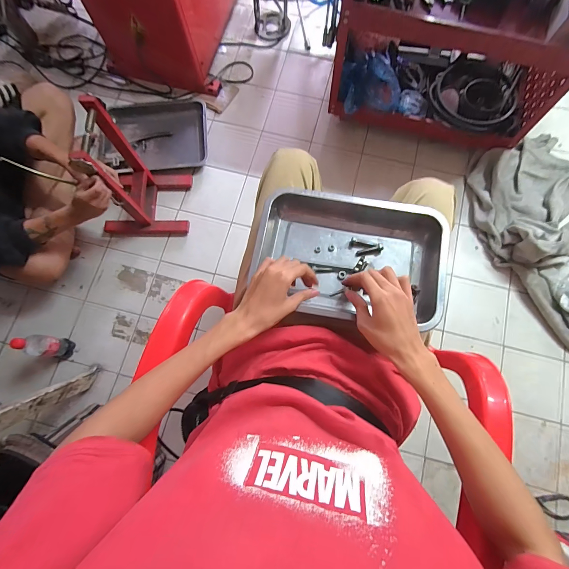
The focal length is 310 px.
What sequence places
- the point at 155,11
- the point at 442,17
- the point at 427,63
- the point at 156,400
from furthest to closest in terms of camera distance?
the point at 427,63 > the point at 155,11 > the point at 442,17 > the point at 156,400

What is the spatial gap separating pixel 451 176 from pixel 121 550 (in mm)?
1439

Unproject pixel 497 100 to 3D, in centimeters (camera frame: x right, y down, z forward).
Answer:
(79.3, -67.4, 115.0)

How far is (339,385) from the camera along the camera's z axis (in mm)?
433

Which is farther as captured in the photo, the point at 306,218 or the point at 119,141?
the point at 119,141

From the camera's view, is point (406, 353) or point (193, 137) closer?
point (406, 353)

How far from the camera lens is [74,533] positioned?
23.2 centimetres

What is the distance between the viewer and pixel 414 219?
1.780 ft

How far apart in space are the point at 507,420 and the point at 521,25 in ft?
4.180

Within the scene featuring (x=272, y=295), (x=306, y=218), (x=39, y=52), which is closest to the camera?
(x=272, y=295)

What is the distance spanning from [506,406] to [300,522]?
33.2cm

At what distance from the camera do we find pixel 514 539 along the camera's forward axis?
0.311m

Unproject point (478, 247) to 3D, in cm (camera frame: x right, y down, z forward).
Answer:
(72.4, -13.3, 112.9)

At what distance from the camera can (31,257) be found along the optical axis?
3.179 ft

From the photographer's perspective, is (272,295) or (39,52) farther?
(39,52)

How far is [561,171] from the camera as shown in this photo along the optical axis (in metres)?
1.223

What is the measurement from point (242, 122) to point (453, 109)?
2.805ft

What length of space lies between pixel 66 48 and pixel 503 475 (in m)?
2.220

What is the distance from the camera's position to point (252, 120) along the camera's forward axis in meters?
1.352

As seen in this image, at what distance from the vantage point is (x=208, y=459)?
33.9 cm

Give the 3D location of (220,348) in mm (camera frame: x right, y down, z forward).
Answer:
(-85, 88, 408)

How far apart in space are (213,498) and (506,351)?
1.132 meters

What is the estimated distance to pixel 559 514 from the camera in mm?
906
